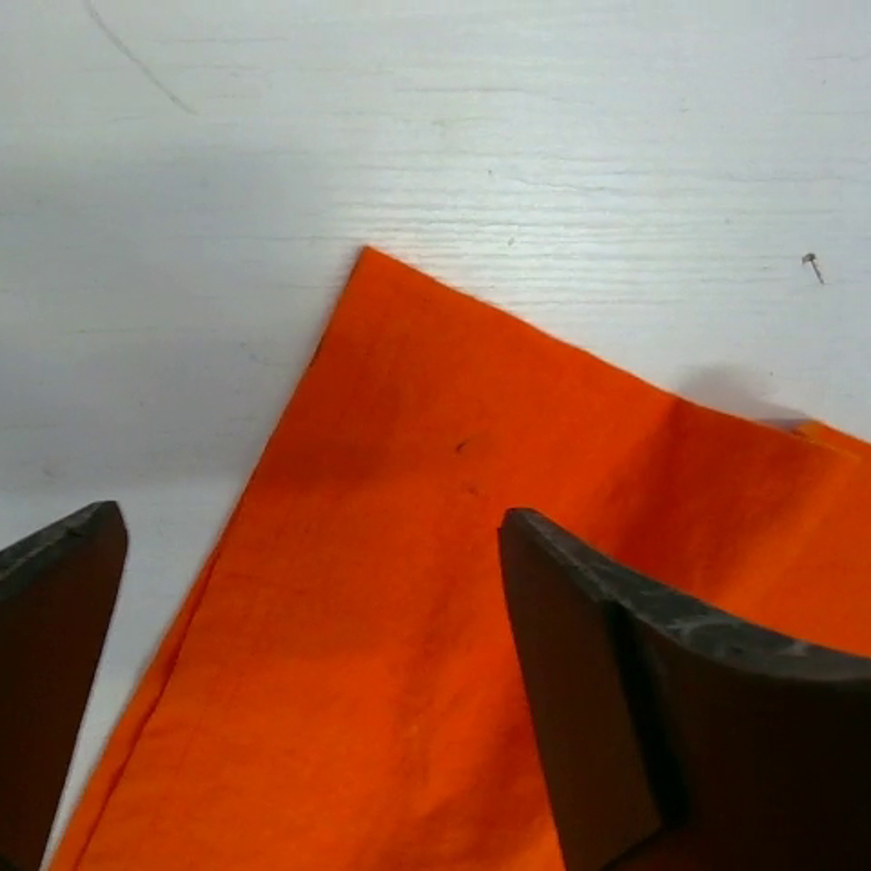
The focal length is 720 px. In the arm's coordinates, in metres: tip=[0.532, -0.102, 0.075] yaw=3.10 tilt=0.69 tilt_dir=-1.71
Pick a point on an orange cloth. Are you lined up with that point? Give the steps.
Orange cloth: at (325, 717)
Where the gripper would land, going straight down: (301, 467)
Offset right in the image ≈ 0.007 m
Offset up in the image ≈ -0.080 m
Image right, in the arm's axes = (cos(yaw), sin(yaw)) = (cos(3.10), sin(3.10)) = (-0.999, 0.042)
Image up, in the arm's axes = (-sin(yaw), cos(yaw)) = (-0.042, -0.999)
Move = offset right × image right + offset up × image up = 0.007 × (-0.999, 0.042) + (-0.080) × (-0.042, -0.999) = (-0.004, 0.080) m
Target = tip + move = (0.532, -0.102) + (-0.004, 0.080) = (0.528, -0.022) m
Length of the move = √((-0.004)² + 0.080²) = 0.080 m
Lined up (within 0.02 m)? 0.080 ≥ 0.02, so no
